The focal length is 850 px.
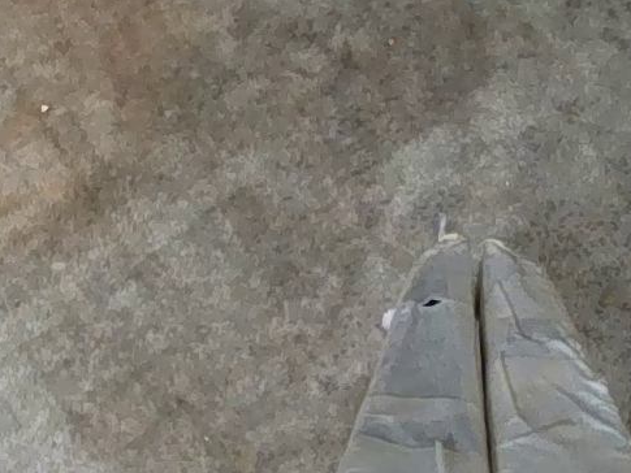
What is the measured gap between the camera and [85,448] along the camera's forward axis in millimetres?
565

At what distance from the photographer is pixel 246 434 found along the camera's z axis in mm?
559

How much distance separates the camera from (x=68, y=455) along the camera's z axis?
0.57 meters

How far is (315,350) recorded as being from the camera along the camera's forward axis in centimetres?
56.3

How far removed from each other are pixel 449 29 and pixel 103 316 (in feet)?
1.00

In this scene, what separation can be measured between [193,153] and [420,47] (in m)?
0.17

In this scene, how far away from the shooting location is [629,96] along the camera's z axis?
569 mm

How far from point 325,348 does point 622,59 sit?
0.930ft

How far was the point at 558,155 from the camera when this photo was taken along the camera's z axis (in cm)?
56.7

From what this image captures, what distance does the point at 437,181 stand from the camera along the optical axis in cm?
57.1

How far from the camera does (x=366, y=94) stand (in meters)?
0.58

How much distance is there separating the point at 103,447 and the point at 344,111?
27.7cm

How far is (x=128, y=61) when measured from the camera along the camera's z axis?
59.3 cm

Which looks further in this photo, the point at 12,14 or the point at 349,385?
the point at 12,14

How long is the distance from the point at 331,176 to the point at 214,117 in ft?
0.29

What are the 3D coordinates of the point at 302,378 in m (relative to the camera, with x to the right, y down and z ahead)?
(-0.008, 0.096, 0.561)

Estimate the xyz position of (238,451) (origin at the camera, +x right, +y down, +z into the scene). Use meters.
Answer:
(-0.051, 0.145, 0.558)

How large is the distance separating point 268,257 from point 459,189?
0.14 m

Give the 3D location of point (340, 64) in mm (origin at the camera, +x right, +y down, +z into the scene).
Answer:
(18, -115, 584)
